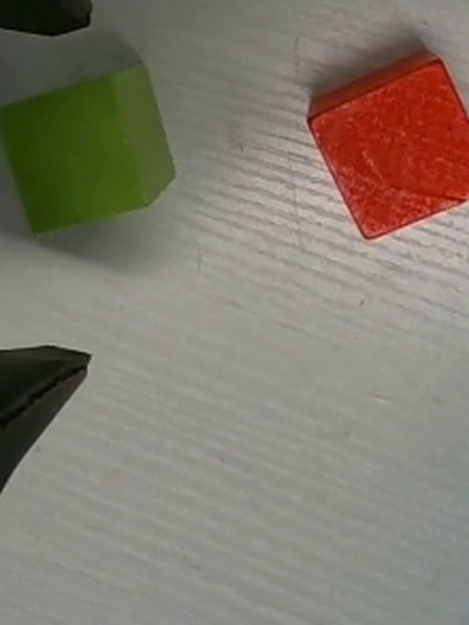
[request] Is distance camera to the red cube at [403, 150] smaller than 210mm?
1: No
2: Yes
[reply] 2: Yes
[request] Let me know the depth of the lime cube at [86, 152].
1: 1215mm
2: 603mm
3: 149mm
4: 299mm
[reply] 3: 149mm
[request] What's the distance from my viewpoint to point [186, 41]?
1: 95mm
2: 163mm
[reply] 2: 163mm
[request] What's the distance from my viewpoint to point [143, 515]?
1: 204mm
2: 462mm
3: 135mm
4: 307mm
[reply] 1: 204mm
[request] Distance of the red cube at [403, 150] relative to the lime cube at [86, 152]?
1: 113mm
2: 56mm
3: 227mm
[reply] 2: 56mm
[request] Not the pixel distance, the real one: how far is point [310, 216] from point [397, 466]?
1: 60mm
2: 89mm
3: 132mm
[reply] 1: 60mm
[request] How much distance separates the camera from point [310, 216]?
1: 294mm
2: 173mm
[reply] 2: 173mm
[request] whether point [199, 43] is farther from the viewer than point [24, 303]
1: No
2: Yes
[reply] 1: No
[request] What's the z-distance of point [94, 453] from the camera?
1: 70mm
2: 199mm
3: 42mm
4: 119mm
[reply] 2: 199mm
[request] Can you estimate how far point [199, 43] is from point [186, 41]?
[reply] 3mm
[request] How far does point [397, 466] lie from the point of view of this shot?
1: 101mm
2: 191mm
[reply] 2: 191mm
